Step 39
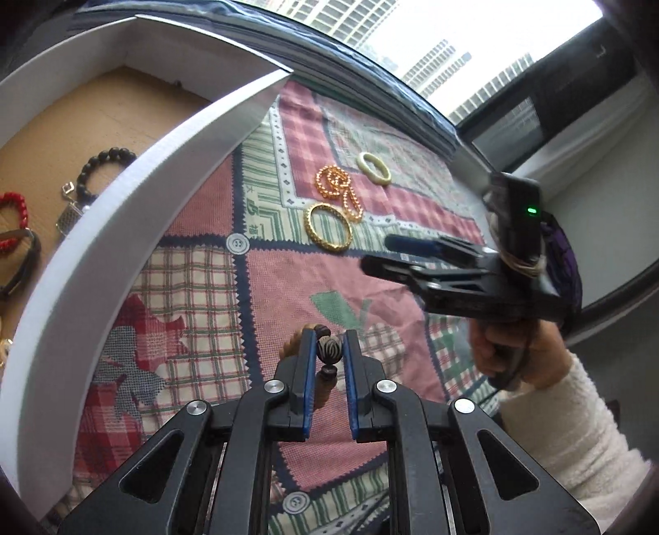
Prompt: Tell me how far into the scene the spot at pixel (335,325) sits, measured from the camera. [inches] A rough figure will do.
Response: Roughly 9 inches

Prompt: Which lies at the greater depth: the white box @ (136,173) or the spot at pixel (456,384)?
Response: The spot at pixel (456,384)

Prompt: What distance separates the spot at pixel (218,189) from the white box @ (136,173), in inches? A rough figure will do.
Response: Roughly 6 inches

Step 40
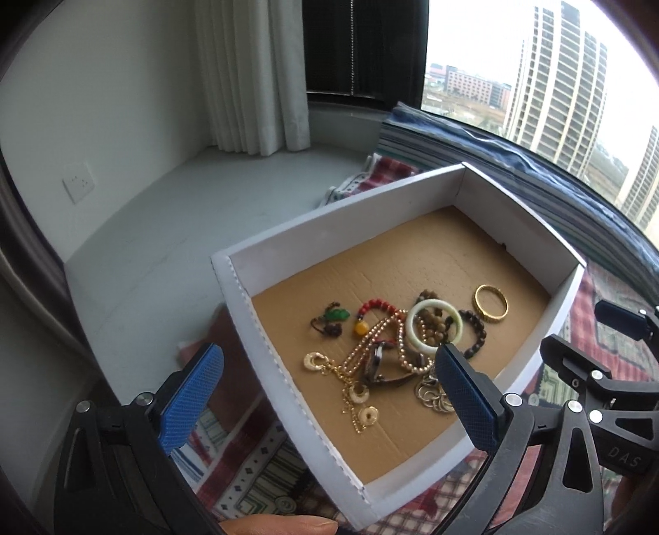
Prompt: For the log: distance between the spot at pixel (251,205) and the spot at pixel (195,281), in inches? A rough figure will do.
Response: Roughly 8 inches

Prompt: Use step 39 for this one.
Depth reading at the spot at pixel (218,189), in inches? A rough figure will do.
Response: Roughly 9 inches

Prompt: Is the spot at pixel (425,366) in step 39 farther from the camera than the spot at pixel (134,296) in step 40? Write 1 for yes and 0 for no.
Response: 0

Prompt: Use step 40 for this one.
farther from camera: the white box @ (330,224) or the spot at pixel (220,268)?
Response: The white box @ (330,224)

